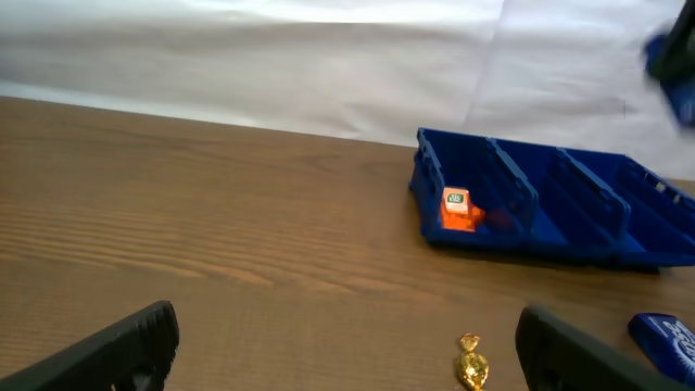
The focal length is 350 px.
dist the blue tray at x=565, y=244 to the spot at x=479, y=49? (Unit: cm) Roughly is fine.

They're about 30 centimetres apart.

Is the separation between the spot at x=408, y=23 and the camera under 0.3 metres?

No.

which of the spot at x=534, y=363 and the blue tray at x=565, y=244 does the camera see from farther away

The blue tray at x=565, y=244 is farther.

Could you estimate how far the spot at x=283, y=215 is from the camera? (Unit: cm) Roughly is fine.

The camera is 42 centimetres from the spot at x=283, y=215.

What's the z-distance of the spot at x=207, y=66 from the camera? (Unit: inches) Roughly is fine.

The camera is 22 inches from the spot at x=207, y=66.

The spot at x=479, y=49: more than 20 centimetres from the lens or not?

Yes.

